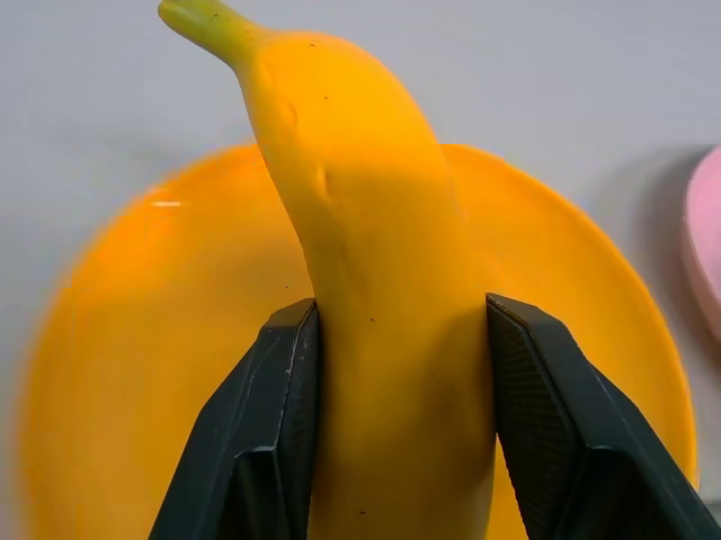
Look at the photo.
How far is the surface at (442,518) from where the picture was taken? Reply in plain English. About 79 mm.
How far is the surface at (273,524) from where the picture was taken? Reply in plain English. About 65 mm.
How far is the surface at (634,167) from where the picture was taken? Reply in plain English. About 219 mm.
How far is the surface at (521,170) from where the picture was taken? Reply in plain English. About 214 mm.
